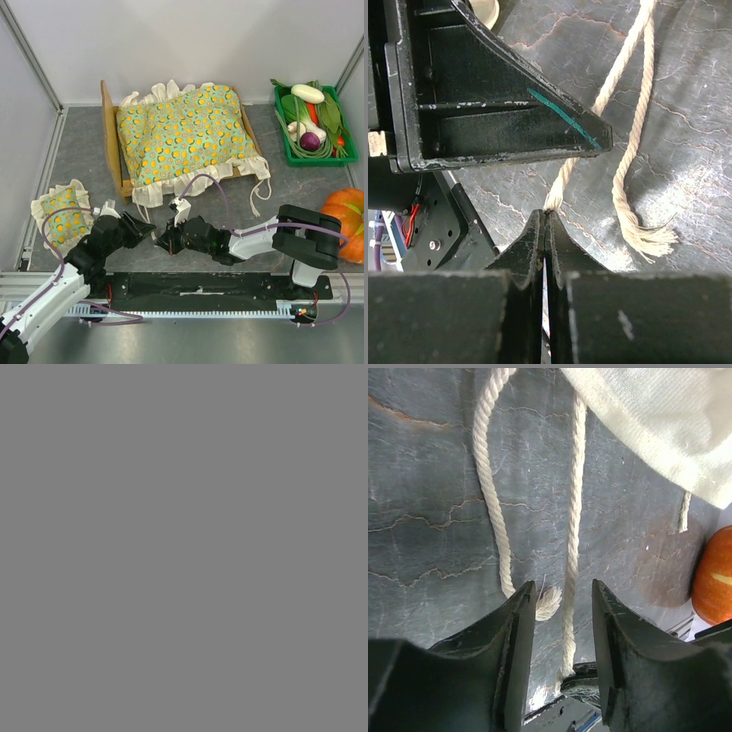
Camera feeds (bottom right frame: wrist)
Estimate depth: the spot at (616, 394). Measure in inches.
4.3 in from the camera.

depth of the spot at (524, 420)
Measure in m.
Roughly 0.157 m.

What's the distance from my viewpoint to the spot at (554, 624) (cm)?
It's about 23.4 cm away.

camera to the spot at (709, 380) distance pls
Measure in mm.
106 mm from the camera.

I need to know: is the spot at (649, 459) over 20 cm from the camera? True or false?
False.

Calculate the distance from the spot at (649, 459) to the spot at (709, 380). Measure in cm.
About 3.5 cm apart.

